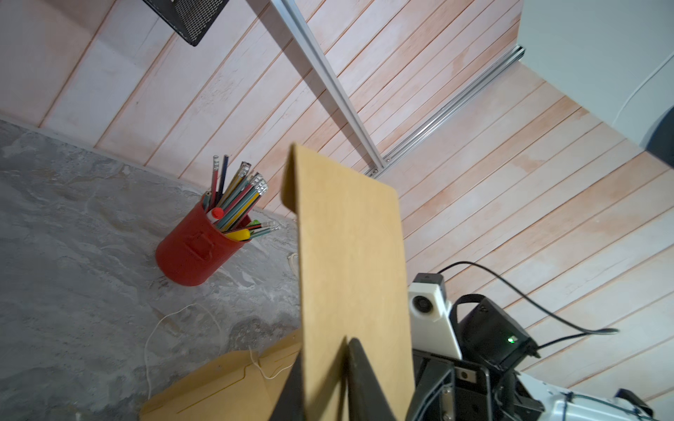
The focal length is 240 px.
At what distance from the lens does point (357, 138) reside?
76.0cm

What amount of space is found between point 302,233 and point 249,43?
0.476 m

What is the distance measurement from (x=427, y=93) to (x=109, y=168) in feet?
2.722

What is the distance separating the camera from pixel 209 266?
0.358 meters

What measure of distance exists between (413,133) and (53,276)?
3.036 ft

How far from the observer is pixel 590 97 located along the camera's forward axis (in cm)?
65.6

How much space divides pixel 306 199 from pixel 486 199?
85.2 centimetres

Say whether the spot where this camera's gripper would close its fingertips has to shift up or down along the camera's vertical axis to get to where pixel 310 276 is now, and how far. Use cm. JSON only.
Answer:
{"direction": "up", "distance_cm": 3.2}

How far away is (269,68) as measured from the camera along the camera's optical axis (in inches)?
18.62

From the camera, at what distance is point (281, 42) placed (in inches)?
17.69

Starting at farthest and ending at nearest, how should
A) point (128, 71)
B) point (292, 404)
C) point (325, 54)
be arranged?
point (325, 54)
point (128, 71)
point (292, 404)

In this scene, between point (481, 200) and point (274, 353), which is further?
point (481, 200)

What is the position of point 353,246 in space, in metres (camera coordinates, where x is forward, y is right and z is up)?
(0.104, 0.010, -0.013)

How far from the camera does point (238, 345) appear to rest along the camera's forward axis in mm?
381

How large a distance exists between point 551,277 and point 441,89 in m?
0.622

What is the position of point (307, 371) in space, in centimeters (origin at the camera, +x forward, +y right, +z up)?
(6.7, -0.7, -4.2)

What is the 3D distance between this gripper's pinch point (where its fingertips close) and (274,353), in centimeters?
38.6

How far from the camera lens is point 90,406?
0.720ft

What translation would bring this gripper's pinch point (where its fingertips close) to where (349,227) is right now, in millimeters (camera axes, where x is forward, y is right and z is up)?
(8, 8, 46)

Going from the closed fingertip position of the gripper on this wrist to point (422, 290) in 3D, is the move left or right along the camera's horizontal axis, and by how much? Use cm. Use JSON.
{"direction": "right", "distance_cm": 7.9}

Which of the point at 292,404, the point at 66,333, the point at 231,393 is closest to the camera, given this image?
the point at 292,404

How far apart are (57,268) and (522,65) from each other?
1.184 m

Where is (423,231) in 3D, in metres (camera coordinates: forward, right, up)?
(0.827, 0.325, -0.053)

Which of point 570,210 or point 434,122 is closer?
point 570,210

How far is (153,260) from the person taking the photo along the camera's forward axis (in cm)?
35.4

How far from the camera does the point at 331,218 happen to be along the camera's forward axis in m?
0.092

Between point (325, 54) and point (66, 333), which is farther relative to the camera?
point (325, 54)
